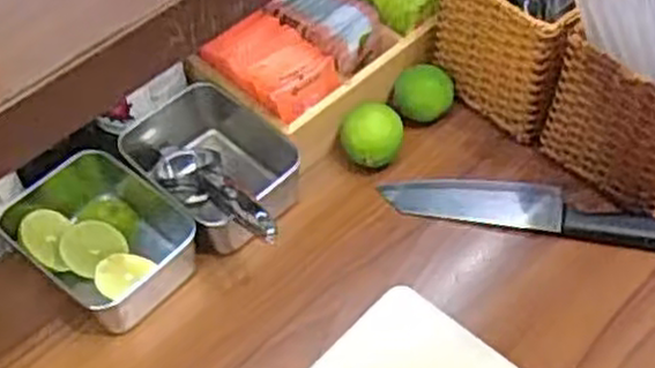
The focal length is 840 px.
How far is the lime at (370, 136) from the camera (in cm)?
73.7
